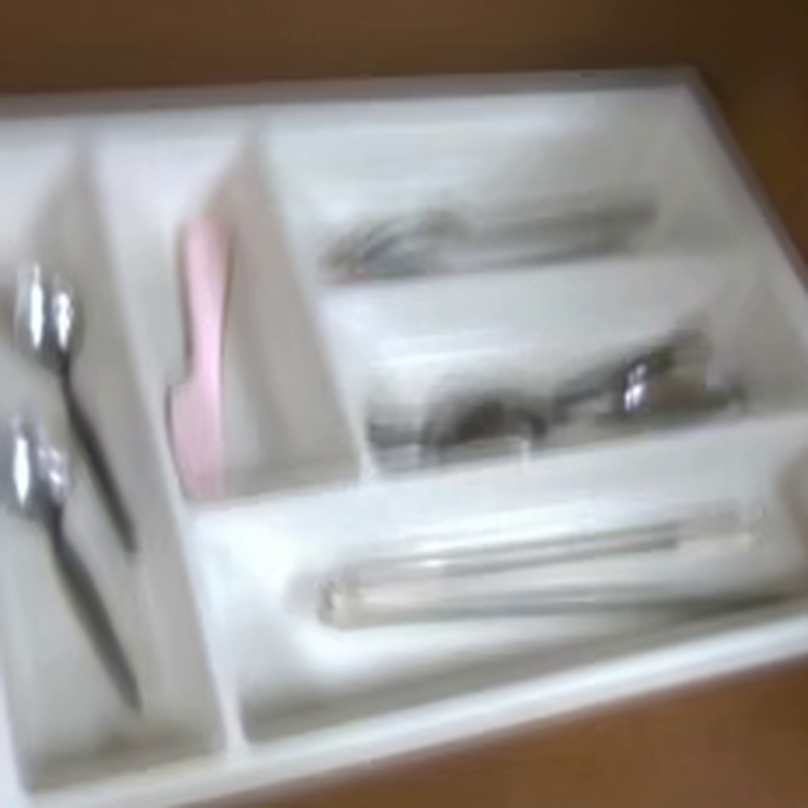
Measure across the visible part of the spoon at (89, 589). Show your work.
True span ≈ 12.6 cm
Opposite edges: (7, 426), (139, 689)
Span in the image = √((139 - 7)² + (689 - 426)²) = 294 px
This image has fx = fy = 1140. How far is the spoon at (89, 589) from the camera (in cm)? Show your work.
Depth = focal length · true span / span in the image = 1140 · 12.6 / 294 = 48.9 cm
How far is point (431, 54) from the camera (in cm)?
68.5
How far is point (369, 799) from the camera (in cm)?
45.3
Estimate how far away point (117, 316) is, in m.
0.493
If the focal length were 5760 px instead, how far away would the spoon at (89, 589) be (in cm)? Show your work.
Depth = focal length · true span / span in the image = 5760 · 12.6 / 294 = 246.9 cm
